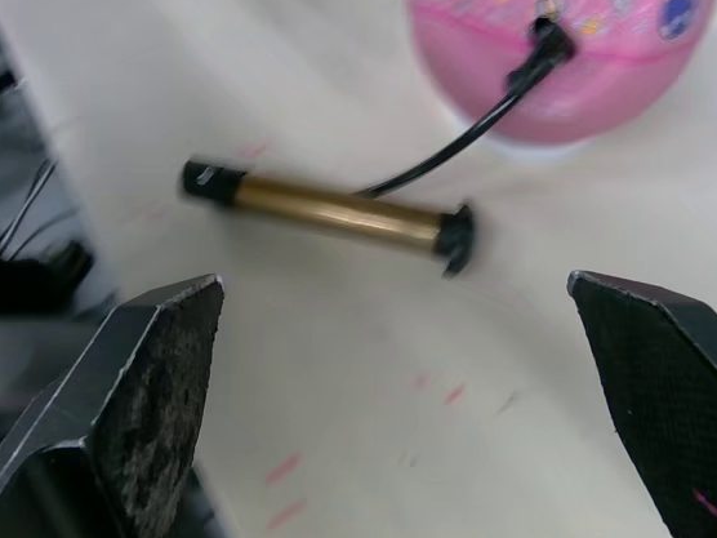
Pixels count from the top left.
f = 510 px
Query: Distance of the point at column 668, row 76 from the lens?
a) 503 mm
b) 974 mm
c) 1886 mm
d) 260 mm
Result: d
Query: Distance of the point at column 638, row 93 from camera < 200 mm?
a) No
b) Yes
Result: a
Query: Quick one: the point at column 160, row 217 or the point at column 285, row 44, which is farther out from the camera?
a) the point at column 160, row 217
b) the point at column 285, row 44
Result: b
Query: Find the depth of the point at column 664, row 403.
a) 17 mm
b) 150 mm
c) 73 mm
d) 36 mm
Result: c
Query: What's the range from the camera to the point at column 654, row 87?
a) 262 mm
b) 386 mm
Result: a
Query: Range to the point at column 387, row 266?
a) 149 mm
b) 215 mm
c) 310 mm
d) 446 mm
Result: c
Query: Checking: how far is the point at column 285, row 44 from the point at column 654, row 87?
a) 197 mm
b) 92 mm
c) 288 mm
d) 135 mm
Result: c
